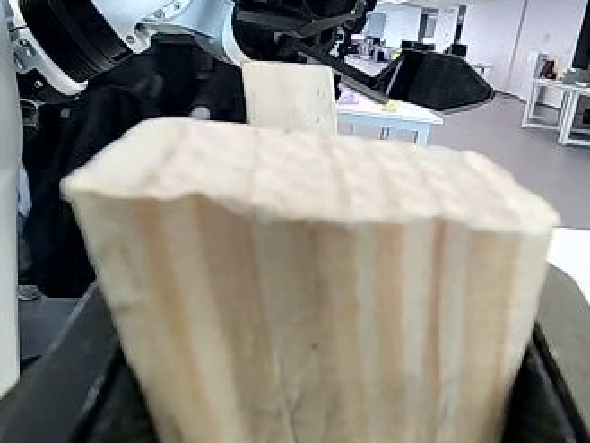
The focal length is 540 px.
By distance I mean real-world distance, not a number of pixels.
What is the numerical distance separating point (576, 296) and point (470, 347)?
0.058 ft

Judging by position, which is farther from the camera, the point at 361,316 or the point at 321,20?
the point at 321,20

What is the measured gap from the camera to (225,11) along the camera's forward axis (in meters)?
0.32

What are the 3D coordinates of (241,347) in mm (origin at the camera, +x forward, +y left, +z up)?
(62, 6, -14)

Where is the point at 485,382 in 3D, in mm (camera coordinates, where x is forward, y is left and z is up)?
(62, -22, -19)

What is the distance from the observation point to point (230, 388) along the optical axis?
0.212ft

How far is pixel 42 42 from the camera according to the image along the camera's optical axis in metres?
0.35

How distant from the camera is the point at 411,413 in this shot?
65mm

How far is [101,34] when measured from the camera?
34.6cm

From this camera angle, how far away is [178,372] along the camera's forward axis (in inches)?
2.54

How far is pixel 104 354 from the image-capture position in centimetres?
6.3

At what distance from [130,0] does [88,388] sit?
329 mm

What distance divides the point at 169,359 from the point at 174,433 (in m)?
0.01

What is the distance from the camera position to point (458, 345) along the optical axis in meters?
0.06

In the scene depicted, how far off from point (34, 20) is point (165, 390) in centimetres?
34.3

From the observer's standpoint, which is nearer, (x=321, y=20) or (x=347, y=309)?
(x=347, y=309)

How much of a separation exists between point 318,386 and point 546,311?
0.03 m

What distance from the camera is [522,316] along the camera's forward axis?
0.06 meters

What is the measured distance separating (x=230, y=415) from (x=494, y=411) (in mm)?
32

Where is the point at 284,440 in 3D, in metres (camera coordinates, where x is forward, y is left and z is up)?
(0.067, 0.001, -0.027)
